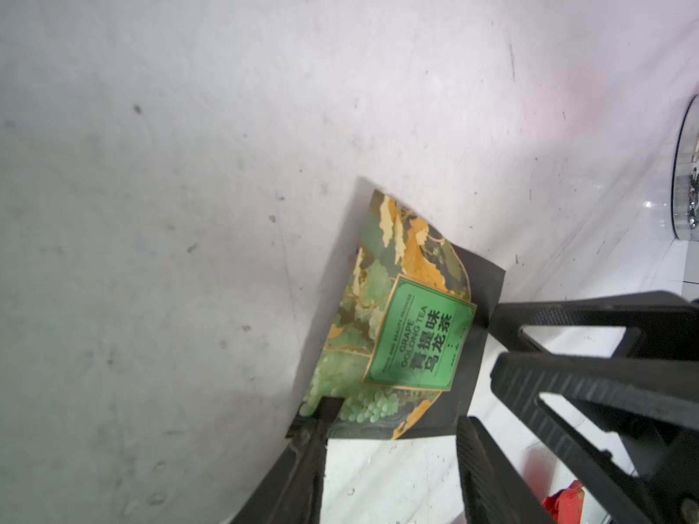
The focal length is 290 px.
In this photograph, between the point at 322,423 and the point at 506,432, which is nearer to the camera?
the point at 322,423

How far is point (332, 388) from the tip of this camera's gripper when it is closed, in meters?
0.020

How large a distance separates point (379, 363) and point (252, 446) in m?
0.044

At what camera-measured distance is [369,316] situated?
9.8cm

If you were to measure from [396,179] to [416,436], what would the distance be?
9.7 centimetres

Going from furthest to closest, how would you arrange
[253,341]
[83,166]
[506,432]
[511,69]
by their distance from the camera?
[506,432], [511,69], [253,341], [83,166]

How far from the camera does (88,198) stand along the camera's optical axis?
63mm

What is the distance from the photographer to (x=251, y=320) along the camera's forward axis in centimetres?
8.2

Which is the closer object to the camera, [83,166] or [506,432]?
[83,166]

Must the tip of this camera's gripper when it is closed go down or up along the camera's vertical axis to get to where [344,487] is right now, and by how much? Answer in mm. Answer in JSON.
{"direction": "down", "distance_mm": 24}

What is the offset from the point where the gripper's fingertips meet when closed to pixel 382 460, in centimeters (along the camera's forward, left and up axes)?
(1.7, -0.2, -2.0)

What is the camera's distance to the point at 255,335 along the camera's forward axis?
0.083 m

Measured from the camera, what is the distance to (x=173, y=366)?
0.244ft

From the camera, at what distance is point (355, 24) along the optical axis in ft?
0.274

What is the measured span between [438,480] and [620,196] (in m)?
0.224

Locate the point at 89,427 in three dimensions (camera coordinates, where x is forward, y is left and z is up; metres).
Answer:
(0.068, 0.054, -0.033)

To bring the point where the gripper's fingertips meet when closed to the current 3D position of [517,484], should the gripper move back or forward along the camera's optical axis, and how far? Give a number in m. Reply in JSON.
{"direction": "back", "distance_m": 0.032}

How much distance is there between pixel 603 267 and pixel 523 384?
0.172 metres

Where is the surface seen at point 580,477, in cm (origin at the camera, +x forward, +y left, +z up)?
(8.8, -7.6, -6.6)

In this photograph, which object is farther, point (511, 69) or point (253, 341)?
point (511, 69)

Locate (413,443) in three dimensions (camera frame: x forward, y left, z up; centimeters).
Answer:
(11.9, -2.7, -7.0)

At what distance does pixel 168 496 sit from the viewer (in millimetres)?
77

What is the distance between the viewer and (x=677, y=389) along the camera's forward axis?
67 mm

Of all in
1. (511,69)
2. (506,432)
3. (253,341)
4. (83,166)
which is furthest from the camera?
(506,432)

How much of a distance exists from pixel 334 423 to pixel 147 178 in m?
0.082

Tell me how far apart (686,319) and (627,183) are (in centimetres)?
16.0

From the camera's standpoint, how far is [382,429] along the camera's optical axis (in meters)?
0.109
